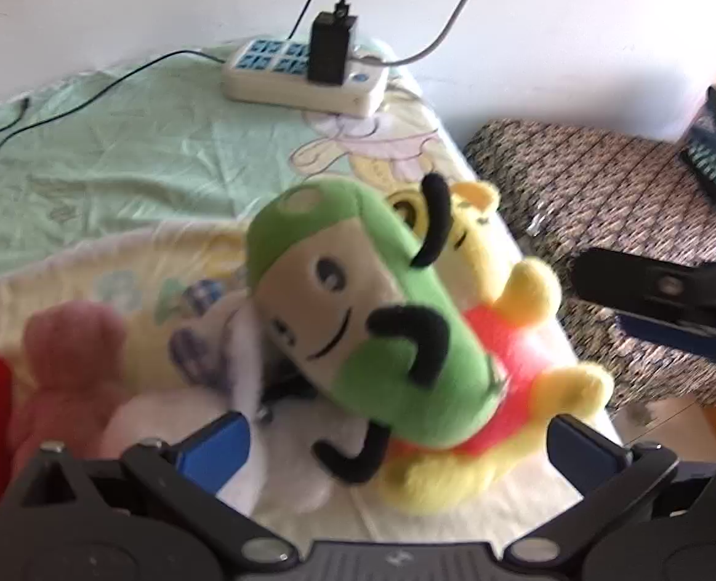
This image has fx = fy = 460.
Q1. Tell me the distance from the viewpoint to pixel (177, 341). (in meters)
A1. 0.214 meters

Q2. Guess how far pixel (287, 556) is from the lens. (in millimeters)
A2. 59 millimeters

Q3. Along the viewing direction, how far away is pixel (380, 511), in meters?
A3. 0.248 meters

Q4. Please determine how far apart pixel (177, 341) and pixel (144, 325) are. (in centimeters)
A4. 10.5 centimeters

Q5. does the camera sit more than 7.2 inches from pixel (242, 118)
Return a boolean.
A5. true

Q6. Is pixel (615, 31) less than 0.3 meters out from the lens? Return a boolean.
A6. false

